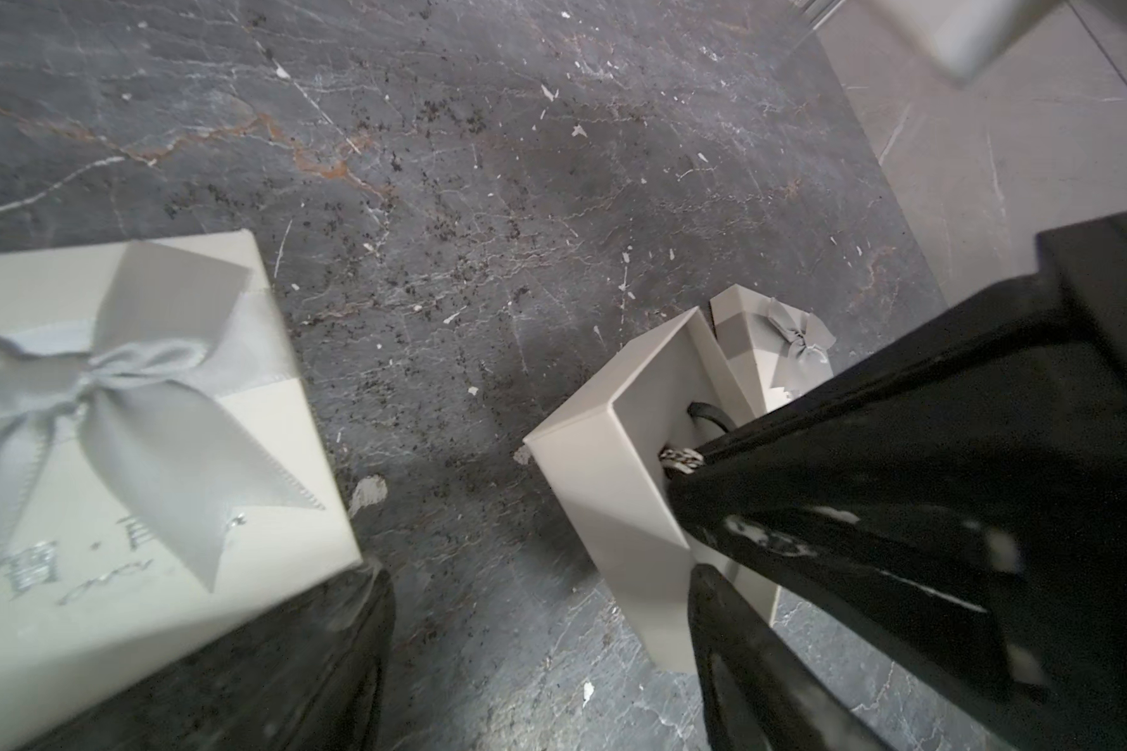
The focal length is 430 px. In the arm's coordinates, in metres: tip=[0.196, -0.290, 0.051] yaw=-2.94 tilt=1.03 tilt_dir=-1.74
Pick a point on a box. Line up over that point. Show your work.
Box: at (95, 608)
Spot straight below the gripper: (473, 594)
Error right in the picture ≈ -0.077 m
Error up in the picture ≈ 0.001 m
Picture right, in the arm's axes = (cos(yaw), sin(yaw)) = (cos(-2.94), sin(-2.94)) = (-0.980, -0.200)
Picture up, in the arm's axes = (-sin(yaw), cos(yaw)) = (0.200, -0.980)
Move = error right × picture right + error up × picture up = -0.077 × (-0.980, -0.200) + 0.001 × (0.200, -0.980) = (0.076, 0.014) m
Target = tip + move = (0.196, -0.290) + (0.076, 0.014) = (0.272, -0.276) m
Length of the move = √(0.076² + 0.014²) = 0.077 m
Lined up before the move (within 0.02 m)? 0.077 ≥ 0.02, so no
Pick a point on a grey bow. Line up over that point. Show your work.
Grey bow: at (171, 452)
Spot straight below the gripper: (473, 594)
Error right in the picture ≈ -0.074 m
Error up in the picture ≈ 0.023 m
Picture right, in the arm's axes = (cos(yaw), sin(yaw)) = (cos(-2.94), sin(-2.94)) = (-0.980, -0.200)
Picture up, in the arm's axes = (-sin(yaw), cos(yaw)) = (0.200, -0.980)
Move = error right × picture right + error up × picture up = -0.074 × (-0.980, -0.200) + 0.023 × (0.200, -0.980) = (0.077, -0.008) m
Target = tip + move = (0.196, -0.290) + (0.077, -0.008) = (0.273, -0.298) m
Length of the move = √(0.077² + (-0.008)²) = 0.077 m
Lined up before the move (within 0.02 m)? 0.077 ≥ 0.02, so no
